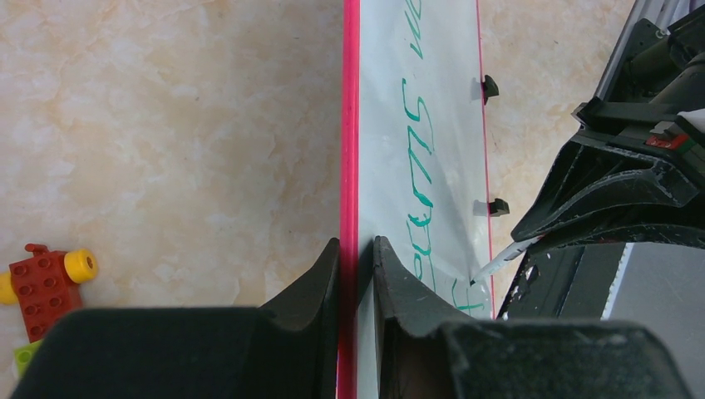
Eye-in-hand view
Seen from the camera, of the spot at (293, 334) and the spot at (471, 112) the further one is the spot at (471, 112).
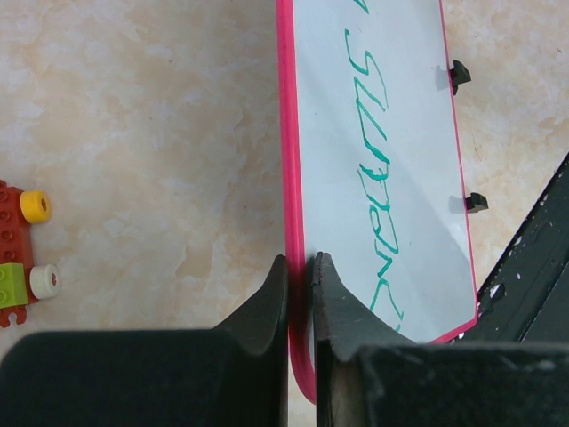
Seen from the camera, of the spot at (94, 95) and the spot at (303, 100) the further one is the spot at (94, 95).
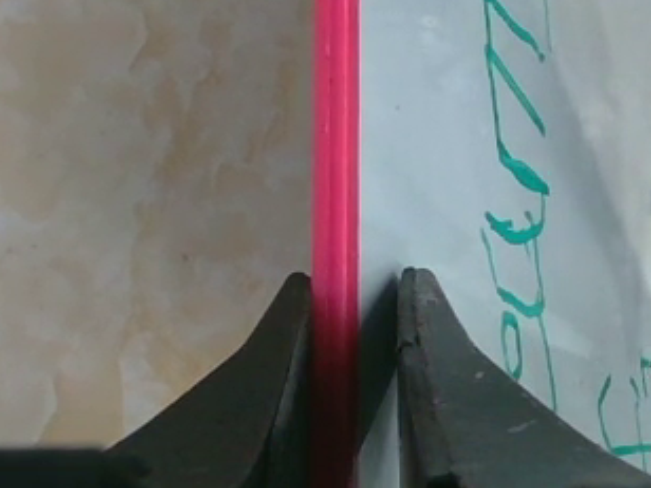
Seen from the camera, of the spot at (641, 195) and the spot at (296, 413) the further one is the spot at (641, 195).
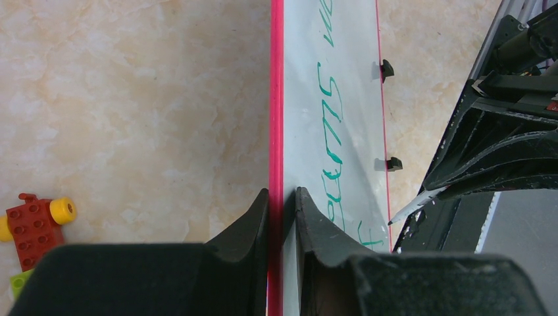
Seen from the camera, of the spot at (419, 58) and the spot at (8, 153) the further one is the spot at (419, 58).
